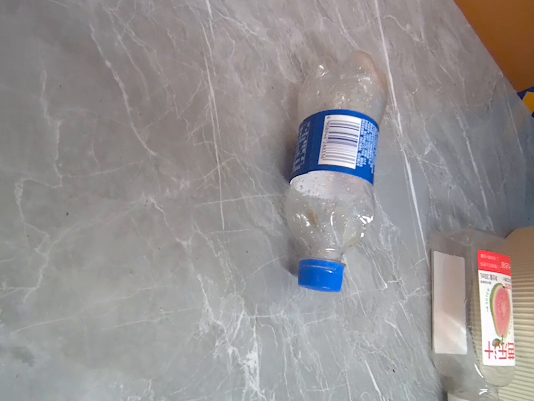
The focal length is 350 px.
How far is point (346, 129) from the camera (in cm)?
23.2
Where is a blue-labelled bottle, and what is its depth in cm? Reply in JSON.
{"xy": [342, 95], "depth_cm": 24.1}
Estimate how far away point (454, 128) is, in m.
0.40
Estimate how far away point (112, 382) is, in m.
0.20
